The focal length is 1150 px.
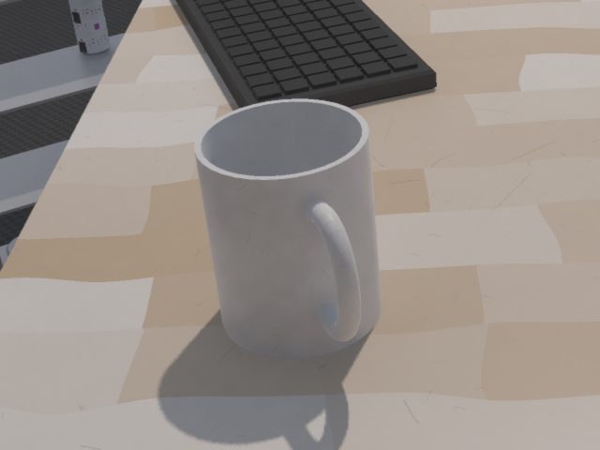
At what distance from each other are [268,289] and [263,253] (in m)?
0.02

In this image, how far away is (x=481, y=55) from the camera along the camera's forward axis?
816mm

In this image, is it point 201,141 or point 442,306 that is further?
point 442,306

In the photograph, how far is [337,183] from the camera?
0.50 m

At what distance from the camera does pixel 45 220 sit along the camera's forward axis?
0.68 metres

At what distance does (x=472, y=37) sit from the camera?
0.85 m

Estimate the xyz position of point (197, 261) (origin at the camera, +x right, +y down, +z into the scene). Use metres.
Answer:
(-0.055, 0.019, 0.621)

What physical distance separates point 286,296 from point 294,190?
55mm

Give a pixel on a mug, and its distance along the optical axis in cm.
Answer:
[289, 225], 50.1 cm

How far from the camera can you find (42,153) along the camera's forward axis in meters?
2.03

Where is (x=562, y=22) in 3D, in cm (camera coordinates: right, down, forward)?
(19.5, -15.0, 85.5)

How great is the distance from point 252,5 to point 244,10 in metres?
0.01

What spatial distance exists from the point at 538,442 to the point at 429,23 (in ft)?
1.54

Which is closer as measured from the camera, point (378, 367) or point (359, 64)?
point (378, 367)

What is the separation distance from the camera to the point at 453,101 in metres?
0.76

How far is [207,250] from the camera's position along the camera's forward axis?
2.063 feet

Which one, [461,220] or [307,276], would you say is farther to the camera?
[461,220]

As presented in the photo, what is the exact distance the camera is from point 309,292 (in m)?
0.52
